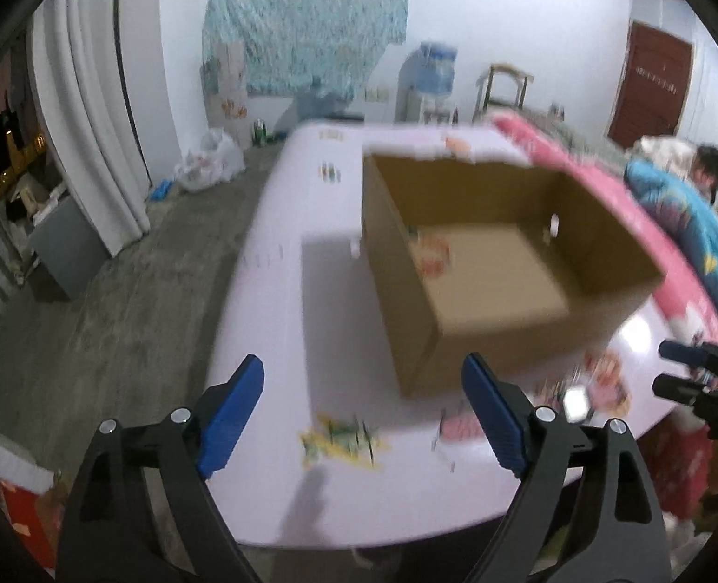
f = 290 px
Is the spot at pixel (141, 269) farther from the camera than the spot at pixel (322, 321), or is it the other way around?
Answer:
I'd go with the spot at pixel (141, 269).
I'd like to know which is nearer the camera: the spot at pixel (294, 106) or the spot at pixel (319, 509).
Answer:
The spot at pixel (319, 509), it seems.
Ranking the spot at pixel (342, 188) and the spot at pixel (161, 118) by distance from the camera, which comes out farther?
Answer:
The spot at pixel (161, 118) is further away.
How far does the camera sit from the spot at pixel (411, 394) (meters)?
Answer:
Approximately 0.212 m.
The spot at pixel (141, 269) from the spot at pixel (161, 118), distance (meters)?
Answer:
approx 0.860 m
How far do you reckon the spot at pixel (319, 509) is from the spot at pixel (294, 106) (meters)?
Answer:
Somewhere around 2.097 m.
